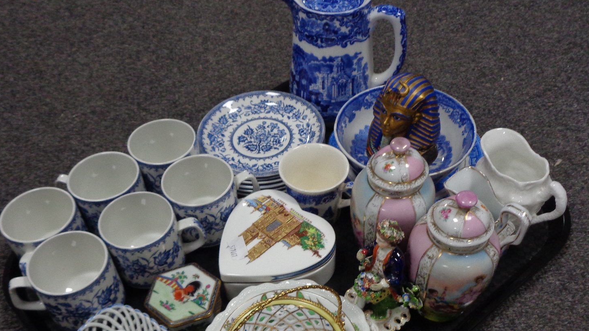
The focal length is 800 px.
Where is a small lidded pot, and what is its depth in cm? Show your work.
Pixel: (456, 253)
Edges: (422, 314), (484, 204)
Size in pixels = √((484 − 422)² + (314 − 204)²) = 126 px
Real size ≈ 12.3 cm
Distance = focal length × real size ÷ size in pixels = 800 × 12.3 ÷ 126 = 78.1 cm
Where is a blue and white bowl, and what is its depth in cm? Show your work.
Pixel: (446, 144)
Edges: (334, 125), (475, 141)
Size in pixels = √((475 − 334)² + (141 − 125)²) = 142 px
Real size ≈ 17.2 cm
Distance = focal length × real size ÷ size in pixels = 800 × 17.2 ÷ 142 = 96.9 cm
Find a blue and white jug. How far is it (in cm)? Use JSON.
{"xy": [337, 40], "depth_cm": 94.5}
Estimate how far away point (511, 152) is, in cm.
92.3
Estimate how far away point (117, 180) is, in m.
0.988
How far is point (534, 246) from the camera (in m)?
0.948
